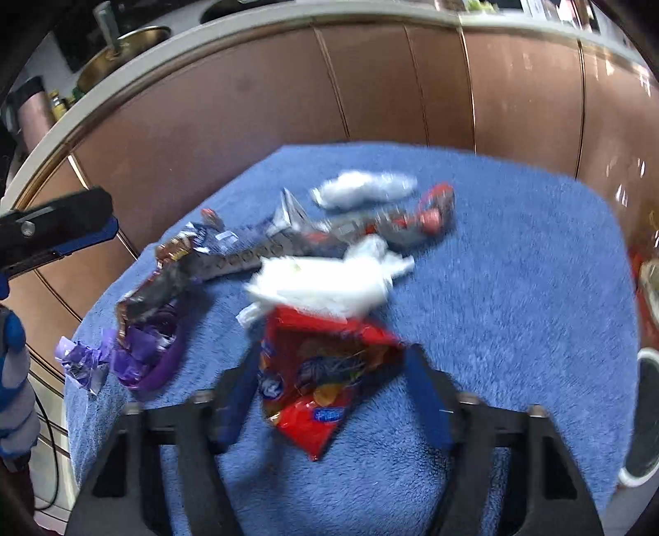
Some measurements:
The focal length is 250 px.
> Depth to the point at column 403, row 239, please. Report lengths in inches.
approx. 6.8 in
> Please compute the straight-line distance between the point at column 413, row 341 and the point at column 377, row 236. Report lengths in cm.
approx. 7.2 cm
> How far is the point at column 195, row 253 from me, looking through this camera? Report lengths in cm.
approx. 19.8 cm
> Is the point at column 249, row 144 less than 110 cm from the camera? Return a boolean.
true
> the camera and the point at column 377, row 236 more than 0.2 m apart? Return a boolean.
false
